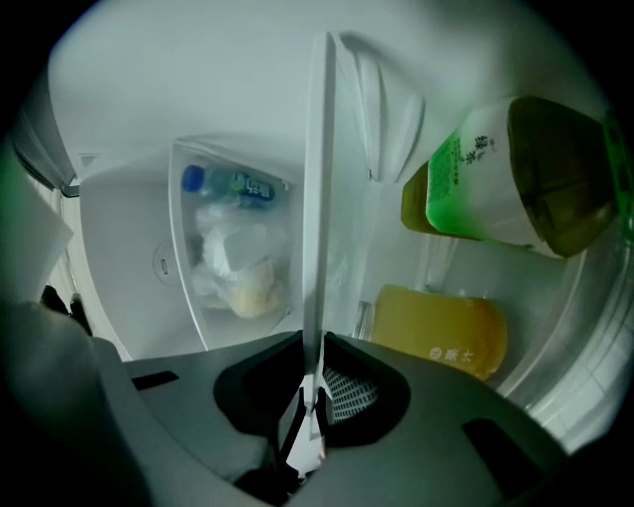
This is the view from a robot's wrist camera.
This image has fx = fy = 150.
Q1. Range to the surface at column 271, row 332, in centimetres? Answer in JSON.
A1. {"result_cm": 37.8}

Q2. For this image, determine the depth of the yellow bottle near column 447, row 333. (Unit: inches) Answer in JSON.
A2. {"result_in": 3.8}

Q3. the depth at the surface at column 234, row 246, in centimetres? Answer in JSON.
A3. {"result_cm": 24.0}

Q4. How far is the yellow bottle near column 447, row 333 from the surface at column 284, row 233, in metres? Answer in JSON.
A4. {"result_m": 0.374}

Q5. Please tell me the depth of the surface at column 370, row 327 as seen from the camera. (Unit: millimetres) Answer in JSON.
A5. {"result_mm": 134}

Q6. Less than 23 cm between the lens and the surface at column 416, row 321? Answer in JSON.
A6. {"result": true}

